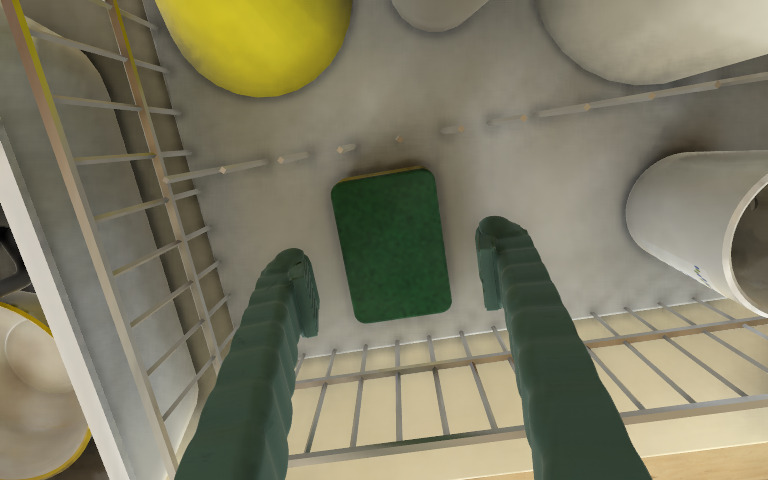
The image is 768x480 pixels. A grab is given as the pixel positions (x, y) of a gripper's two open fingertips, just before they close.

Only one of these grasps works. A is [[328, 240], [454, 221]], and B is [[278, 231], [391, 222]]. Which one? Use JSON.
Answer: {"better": "A", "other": "finger_hits_object"}

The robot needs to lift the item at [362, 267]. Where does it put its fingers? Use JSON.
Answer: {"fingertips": [[331, 250], [455, 230]]}

